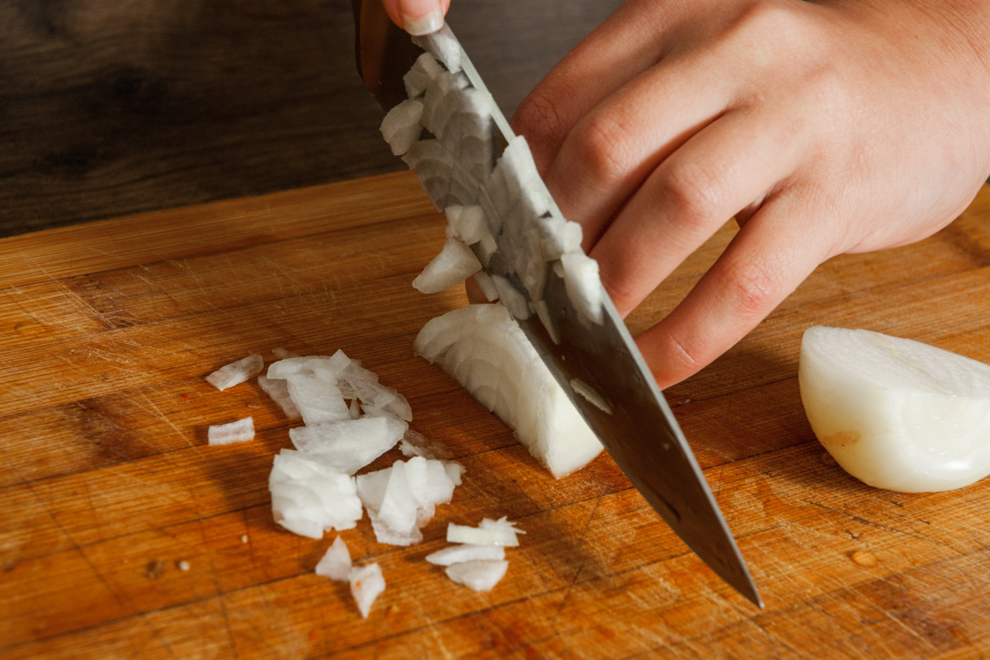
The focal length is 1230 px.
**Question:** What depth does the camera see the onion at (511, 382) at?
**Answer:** 11.7 in.

